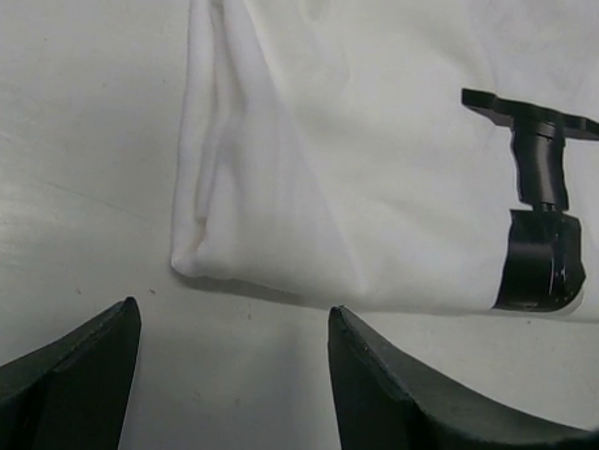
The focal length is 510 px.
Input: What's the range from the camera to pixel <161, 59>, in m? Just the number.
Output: 0.167
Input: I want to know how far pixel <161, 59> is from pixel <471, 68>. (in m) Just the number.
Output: 0.111
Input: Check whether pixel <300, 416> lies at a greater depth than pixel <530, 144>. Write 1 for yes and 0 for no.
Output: 0
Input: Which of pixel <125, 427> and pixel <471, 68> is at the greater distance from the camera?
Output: pixel <471, 68>
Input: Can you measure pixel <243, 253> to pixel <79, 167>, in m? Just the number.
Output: 0.055
